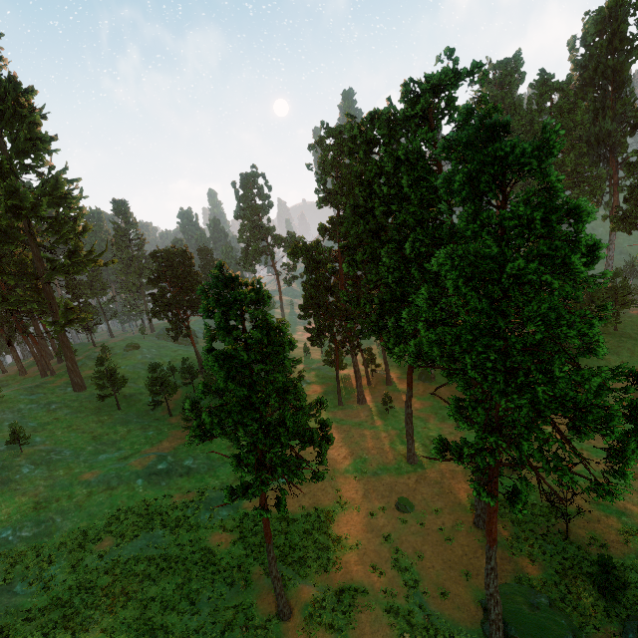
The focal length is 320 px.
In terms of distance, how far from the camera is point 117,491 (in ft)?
105

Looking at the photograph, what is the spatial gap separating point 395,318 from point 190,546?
26.1 meters

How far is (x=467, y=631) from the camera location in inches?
833

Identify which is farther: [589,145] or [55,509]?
[589,145]

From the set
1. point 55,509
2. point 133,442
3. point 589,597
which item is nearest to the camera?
point 589,597

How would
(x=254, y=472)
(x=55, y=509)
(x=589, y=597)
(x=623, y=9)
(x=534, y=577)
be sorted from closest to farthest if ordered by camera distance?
(x=254, y=472)
(x=589, y=597)
(x=534, y=577)
(x=55, y=509)
(x=623, y=9)

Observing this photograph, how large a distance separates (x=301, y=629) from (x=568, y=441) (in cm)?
2112

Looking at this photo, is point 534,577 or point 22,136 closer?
point 534,577

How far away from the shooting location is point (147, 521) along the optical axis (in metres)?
29.0

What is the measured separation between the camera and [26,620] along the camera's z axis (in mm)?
21078

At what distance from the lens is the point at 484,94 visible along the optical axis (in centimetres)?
2112

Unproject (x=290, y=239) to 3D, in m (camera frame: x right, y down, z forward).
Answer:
(-6.57, -18.34, 73.81)

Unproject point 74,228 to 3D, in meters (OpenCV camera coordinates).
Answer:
(-38.79, -14.30, 50.56)

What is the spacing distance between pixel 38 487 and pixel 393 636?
34.2m

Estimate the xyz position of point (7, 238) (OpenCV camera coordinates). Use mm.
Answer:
(-44373, -11430, 45438)

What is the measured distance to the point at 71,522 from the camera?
28391 millimetres

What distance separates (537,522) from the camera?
2761 cm

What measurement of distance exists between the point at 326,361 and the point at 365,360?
721 centimetres

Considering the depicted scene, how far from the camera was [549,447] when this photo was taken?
13828 millimetres

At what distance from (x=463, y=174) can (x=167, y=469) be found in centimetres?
3923

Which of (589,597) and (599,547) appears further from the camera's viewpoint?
(599,547)

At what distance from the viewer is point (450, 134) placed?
1345 cm

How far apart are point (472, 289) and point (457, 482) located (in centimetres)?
2873
